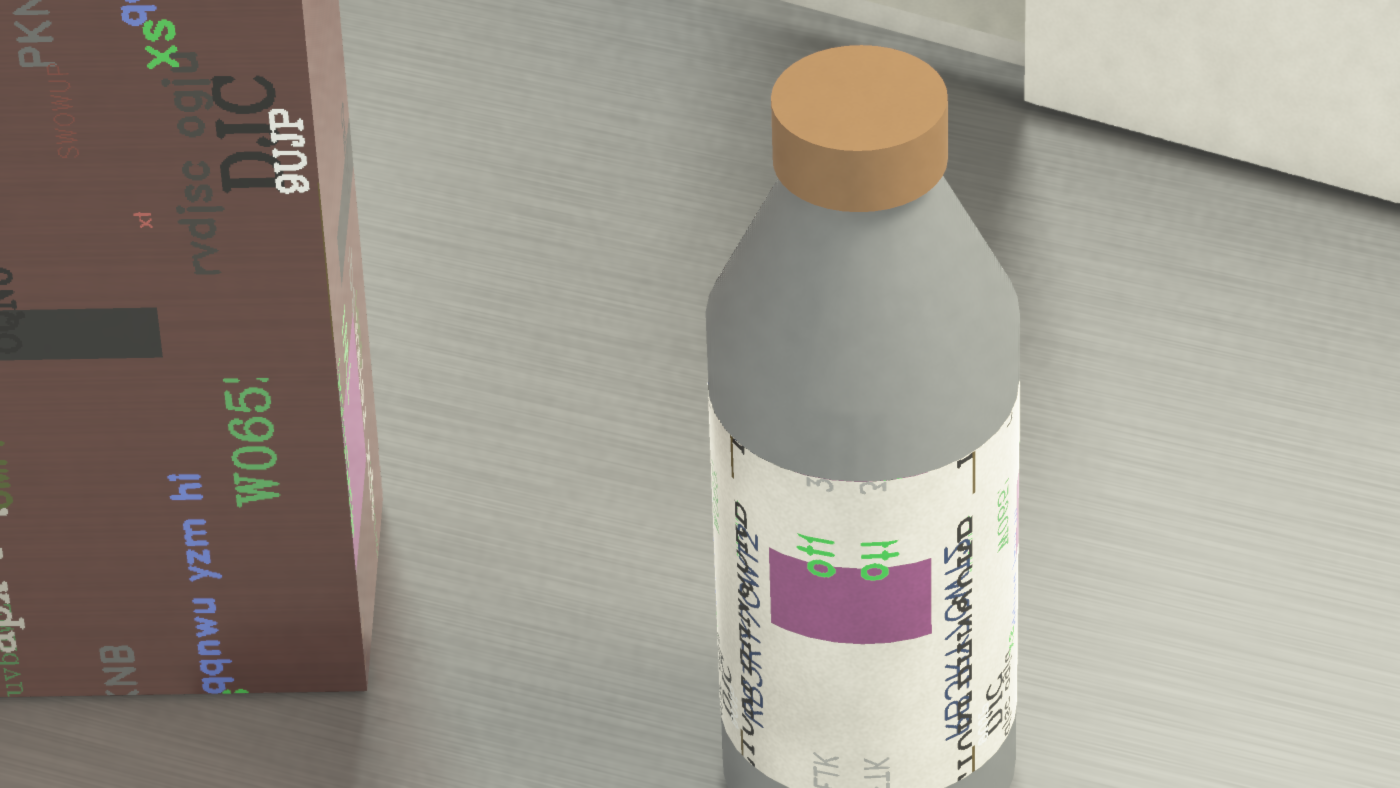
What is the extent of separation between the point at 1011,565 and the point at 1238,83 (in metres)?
0.198

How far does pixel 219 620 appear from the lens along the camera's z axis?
1.033 meters

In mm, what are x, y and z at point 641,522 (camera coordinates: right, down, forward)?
(-12, 25, 1080)

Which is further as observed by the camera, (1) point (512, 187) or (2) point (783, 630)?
(1) point (512, 187)

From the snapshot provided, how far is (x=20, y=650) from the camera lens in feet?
3.406

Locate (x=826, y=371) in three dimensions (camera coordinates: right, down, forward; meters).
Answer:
(0.022, -0.004, 0.936)

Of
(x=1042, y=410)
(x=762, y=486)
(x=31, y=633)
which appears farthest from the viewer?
(x=1042, y=410)

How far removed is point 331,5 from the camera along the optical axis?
0.995 metres

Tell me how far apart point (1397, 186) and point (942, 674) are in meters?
0.215

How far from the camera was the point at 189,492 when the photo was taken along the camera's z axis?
101.2cm

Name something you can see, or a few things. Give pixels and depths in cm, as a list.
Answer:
- bottle [864,451]: 94.2 cm

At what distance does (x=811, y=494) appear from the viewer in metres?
0.951

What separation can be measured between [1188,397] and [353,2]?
0.746ft

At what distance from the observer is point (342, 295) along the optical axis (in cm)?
100.7

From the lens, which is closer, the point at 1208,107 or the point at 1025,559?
the point at 1025,559

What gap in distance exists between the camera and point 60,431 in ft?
3.291

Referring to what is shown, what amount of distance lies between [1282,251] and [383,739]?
23.0 cm

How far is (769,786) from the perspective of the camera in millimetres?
1003
